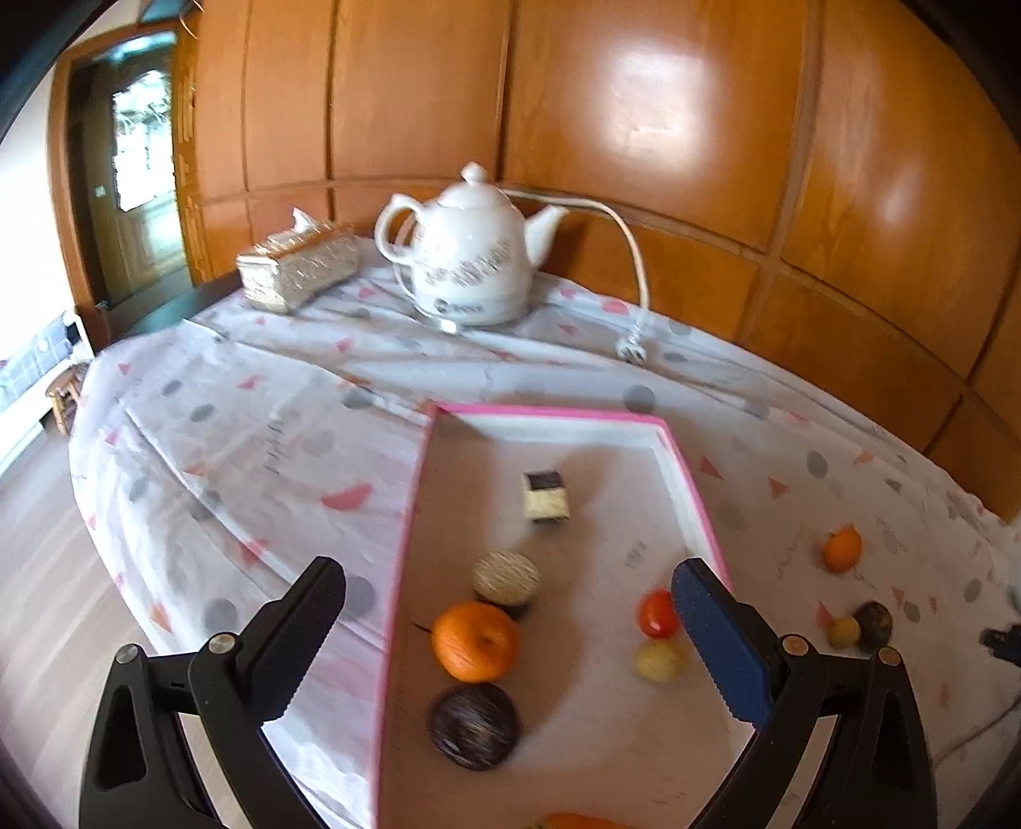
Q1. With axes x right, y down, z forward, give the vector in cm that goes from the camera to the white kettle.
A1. (-3.7, -20.2, 38.5)

